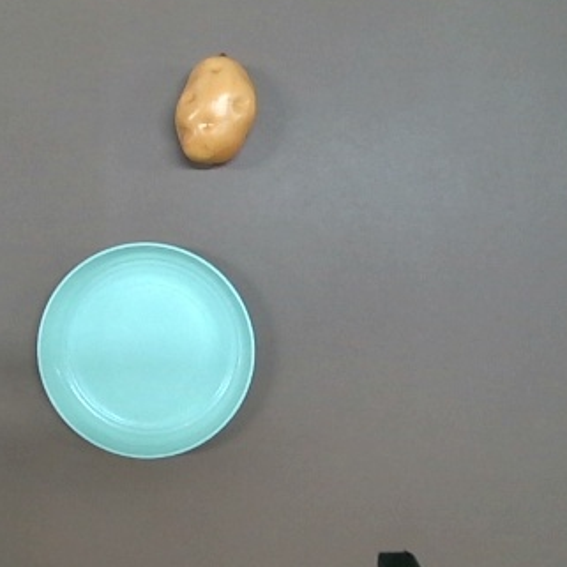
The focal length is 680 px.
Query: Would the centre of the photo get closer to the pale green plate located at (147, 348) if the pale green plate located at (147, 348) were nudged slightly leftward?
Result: no
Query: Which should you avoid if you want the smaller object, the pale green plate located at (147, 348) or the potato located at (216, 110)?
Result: the pale green plate
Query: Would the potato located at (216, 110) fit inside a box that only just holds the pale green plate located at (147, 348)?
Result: yes
